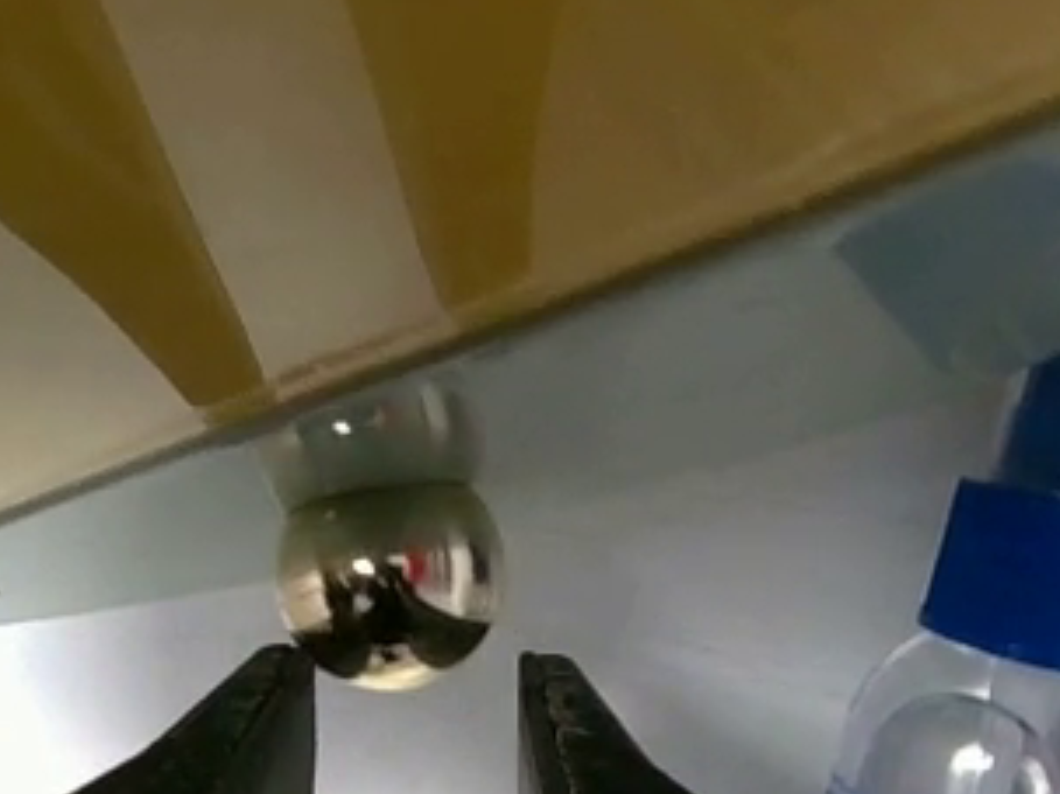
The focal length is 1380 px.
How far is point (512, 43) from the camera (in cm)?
6.7
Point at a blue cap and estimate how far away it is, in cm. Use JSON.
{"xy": [1058, 585], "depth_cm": 13.3}
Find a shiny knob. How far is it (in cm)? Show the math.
Position in the image: (390, 571)
Opposite edges: (280, 600), (499, 578)
Apparent size = √((499 − 280)² + (600 − 578)²) = 220 px
Real size ≈ 2.2 cm
Depth = focal length × real size / apparent size = 1380 × 2.2 / 220 = 13.8 cm
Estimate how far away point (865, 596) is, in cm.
16.4
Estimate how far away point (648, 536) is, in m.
0.18
